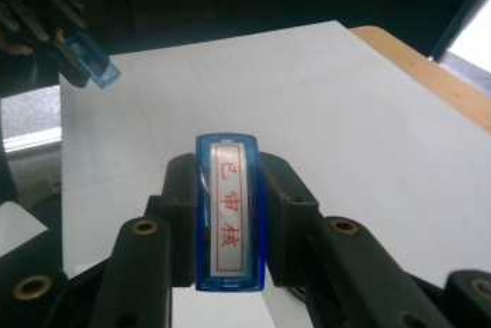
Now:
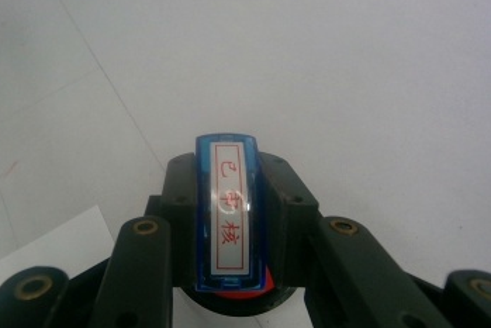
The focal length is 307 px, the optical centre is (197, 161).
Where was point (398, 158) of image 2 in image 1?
[420, 246]
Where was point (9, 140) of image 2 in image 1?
hidden
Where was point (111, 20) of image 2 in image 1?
[246, 123]
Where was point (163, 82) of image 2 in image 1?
hidden
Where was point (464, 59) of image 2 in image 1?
[465, 200]
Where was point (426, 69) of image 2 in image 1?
[441, 200]
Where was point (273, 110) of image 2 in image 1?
[344, 200]
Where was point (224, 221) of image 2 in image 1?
moved
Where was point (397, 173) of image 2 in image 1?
[418, 254]
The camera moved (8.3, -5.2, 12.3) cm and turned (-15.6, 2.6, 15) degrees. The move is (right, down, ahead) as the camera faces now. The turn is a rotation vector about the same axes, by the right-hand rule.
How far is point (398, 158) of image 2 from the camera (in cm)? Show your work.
In image 1: (420, 246)
Lens distortion: small
With the camera's turn undone = (420, 246) rotated by (15.6, -2.6, -15) degrees = (400, 104)
Shift in y = 104 - 158 = -54 px
Pixels from centre = 104 - 161 = -57 px
Depth = (focal length * move down - pixels from centre * move ahead) / shift = (307 * (-5.2) - (-57) * 12.3) / (-54) = (-1596.4 - (-701.1)) / (-54) = -895.3 / (-54) = 16.6 cm
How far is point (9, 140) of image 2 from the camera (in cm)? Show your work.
In image 1: hidden, so can't triangulate
Estimated depth ≈ 20.1 cm
